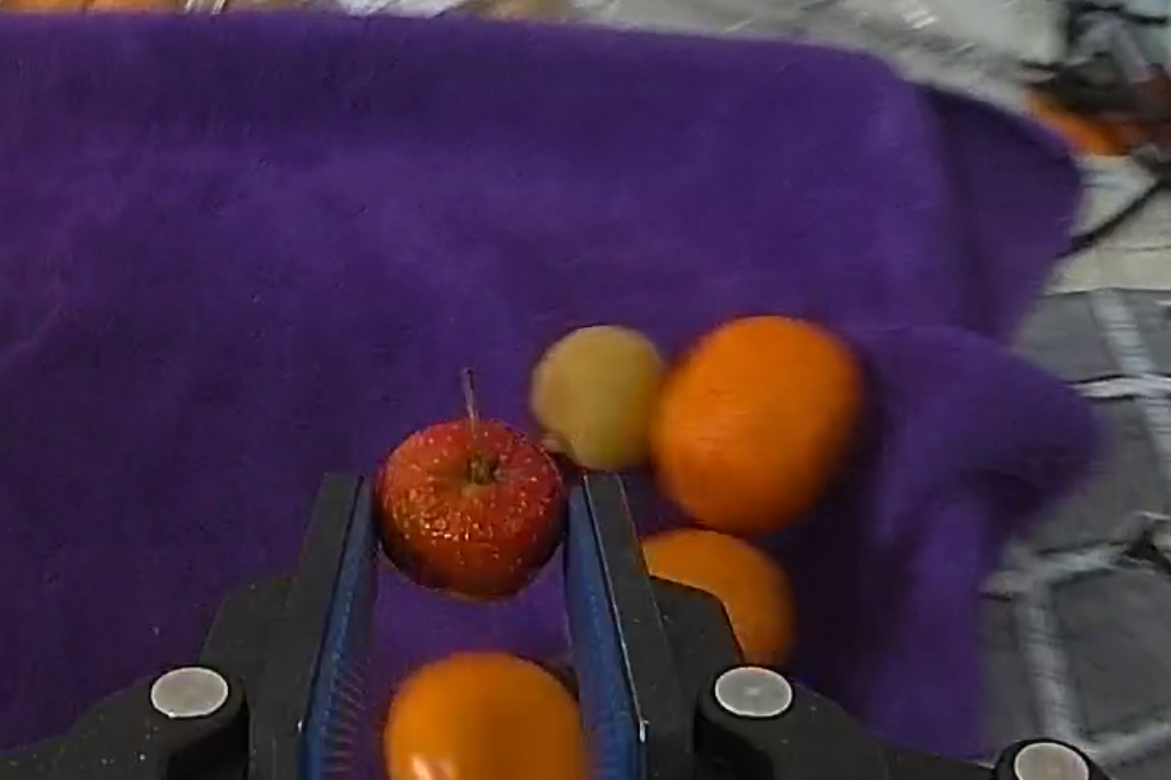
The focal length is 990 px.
[request] If this photo were rotated 90 degrees counterclockwise, would the small red apple near (472,496) be below or above the orange near (757,418)?
[reply] below
[request] Sweeping across the image from its right edge, which of the small red apple near (472,496) or the orange near (757,418) would the gripper draw level with first?
[reply] the orange
